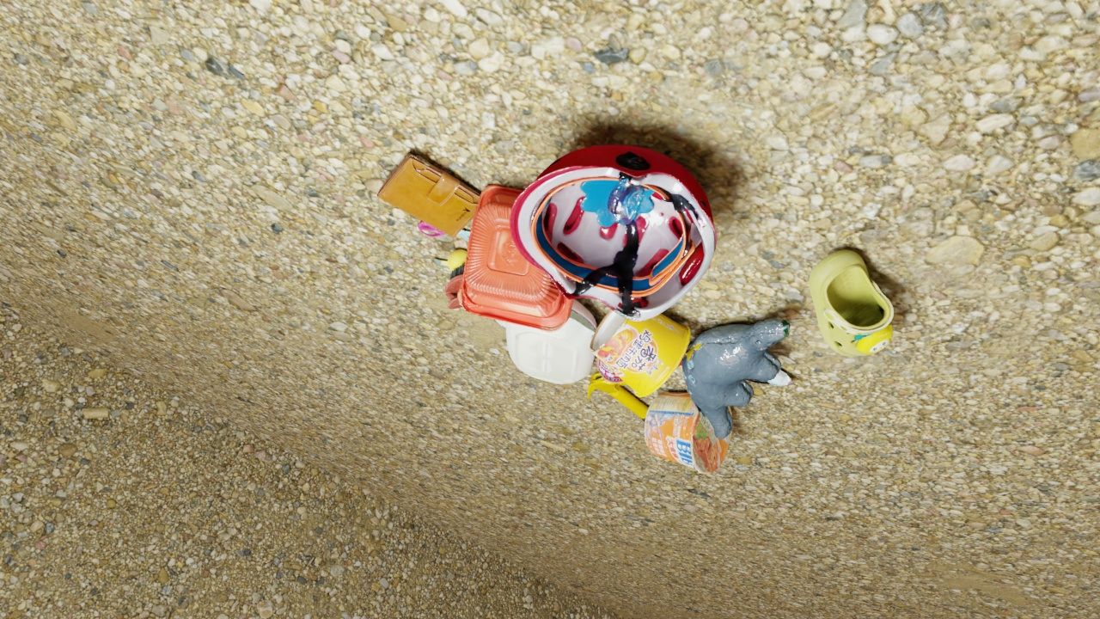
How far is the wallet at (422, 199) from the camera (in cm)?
113.1
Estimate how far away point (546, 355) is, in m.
1.359
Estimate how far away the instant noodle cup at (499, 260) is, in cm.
106.5
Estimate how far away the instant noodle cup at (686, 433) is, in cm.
145.4
